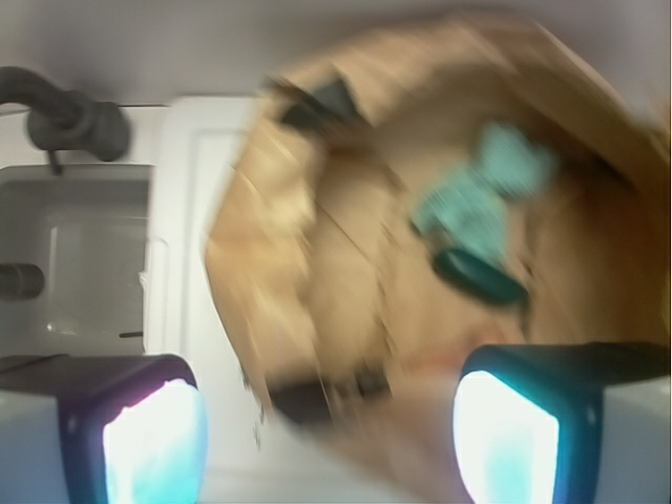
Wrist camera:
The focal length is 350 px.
depth to the surface at <650, 323> = 0.21 meters.
point-to-point distance the surface at <299, 486>–the surface at <650, 323> = 0.26 meters.
estimated depth of the surface at <423, 63> = 0.15 meters.
